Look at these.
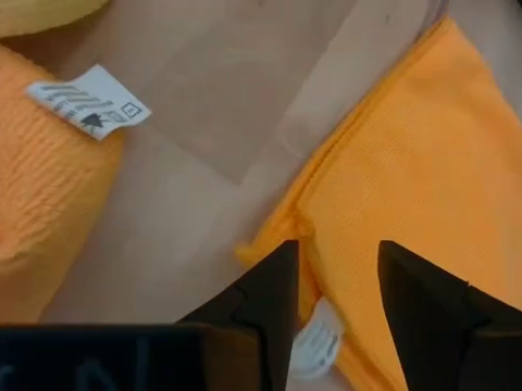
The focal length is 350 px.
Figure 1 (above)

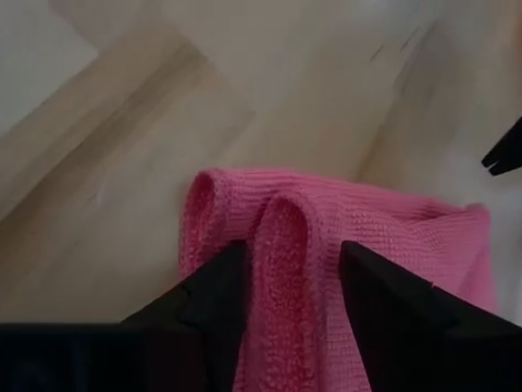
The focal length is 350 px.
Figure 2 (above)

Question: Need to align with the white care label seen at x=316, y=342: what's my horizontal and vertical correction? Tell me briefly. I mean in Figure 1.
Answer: Just 0.4 inches left and 1.4 inches down.

